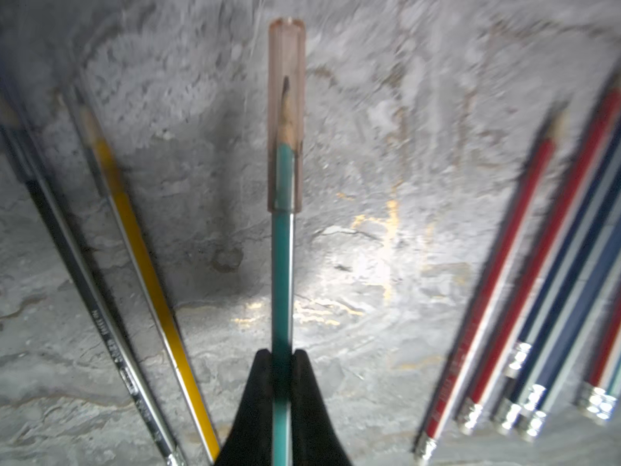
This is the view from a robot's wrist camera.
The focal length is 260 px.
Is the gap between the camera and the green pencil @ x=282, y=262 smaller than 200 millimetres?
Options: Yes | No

Yes

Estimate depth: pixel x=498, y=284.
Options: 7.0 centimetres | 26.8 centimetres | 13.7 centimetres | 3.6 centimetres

13.7 centimetres

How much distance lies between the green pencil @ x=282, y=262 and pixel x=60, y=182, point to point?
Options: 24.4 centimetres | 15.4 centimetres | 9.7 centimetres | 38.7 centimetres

9.7 centimetres

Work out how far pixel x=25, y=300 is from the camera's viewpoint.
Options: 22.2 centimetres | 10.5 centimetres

10.5 centimetres

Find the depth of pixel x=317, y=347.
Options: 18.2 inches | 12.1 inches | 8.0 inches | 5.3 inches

5.3 inches

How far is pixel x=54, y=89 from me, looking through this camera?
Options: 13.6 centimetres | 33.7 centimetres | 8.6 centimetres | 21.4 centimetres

8.6 centimetres

